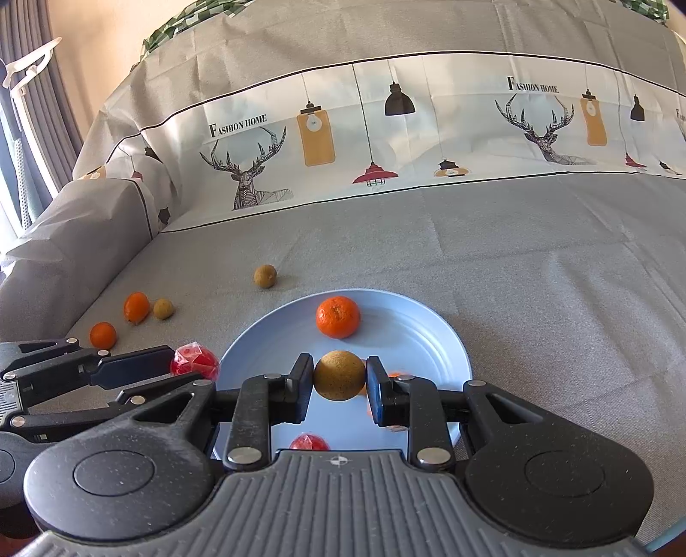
Does nudging the brown round fruit at pixel [339, 372] toward the left edge of the picture mean closing in on the red fruit at pixel [191, 356] sideways? Answer: Yes
Once the picture is given a quarter turn to the left, is the red fruit at pixel [191, 356] positioned lower or higher than the brown round fruit at pixel [339, 372]? Answer: Lower
